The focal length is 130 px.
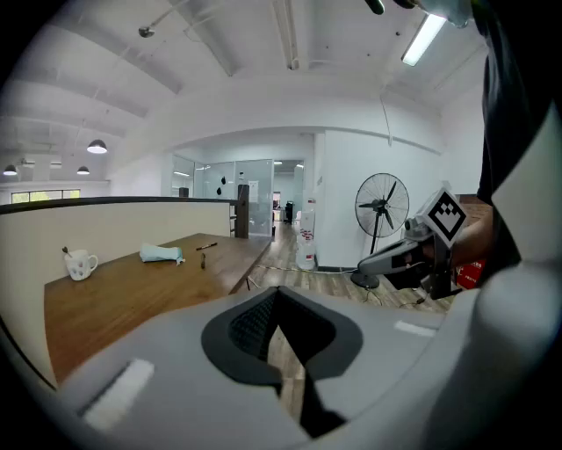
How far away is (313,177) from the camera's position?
3.47 meters

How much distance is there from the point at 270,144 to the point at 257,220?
91.77 inches

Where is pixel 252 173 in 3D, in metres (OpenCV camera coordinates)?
(-0.794, -1.535, 3.930)

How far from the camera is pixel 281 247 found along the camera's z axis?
9.965 ft

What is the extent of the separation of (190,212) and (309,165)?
11.109 ft

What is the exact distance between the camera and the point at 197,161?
3.87 m

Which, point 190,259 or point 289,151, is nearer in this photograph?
point 190,259

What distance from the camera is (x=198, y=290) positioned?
324 mm

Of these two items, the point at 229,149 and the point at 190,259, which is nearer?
the point at 190,259

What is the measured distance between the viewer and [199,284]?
1.161ft

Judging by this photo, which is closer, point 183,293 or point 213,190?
point 183,293

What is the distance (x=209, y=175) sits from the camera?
4162mm

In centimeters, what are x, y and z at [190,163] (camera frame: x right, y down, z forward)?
(-289.5, -194.8, 368.7)

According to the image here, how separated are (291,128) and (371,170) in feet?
4.51

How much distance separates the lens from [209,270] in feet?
1.47

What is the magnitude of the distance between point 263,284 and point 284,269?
1.675 ft

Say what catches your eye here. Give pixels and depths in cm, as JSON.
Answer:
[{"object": "pouch", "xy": [161, 255], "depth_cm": 45.0}, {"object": "pen", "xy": [202, 260], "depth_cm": 50.5}]

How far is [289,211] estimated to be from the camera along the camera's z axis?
4530 mm
